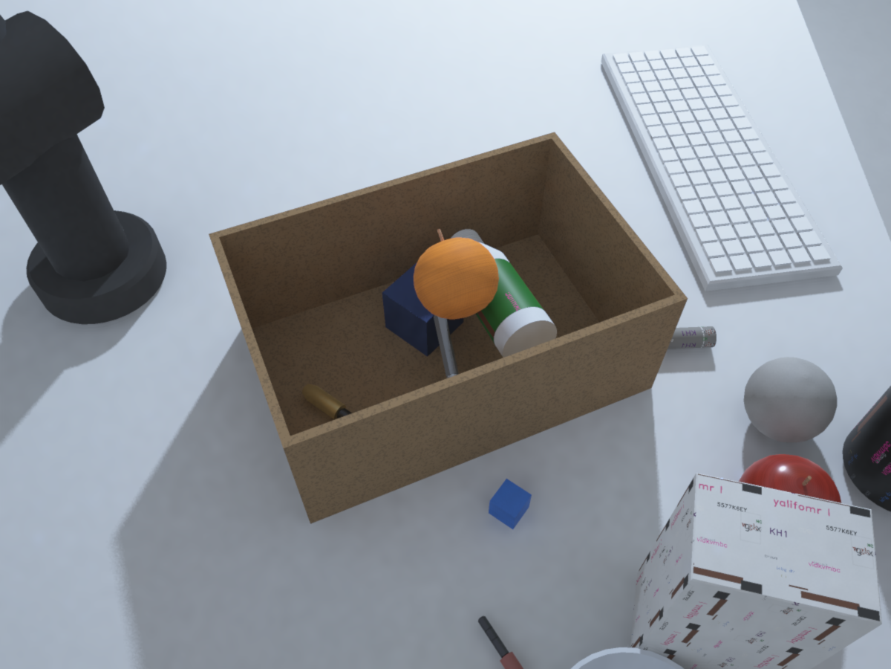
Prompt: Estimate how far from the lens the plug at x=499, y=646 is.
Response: 51.6 cm

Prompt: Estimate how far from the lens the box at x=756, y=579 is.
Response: 38.8 cm

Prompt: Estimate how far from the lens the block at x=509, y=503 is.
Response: 56.2 cm

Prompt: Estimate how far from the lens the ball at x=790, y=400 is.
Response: 57.1 cm

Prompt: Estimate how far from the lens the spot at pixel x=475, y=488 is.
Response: 59.3 cm

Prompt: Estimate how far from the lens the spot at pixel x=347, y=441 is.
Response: 50.6 cm

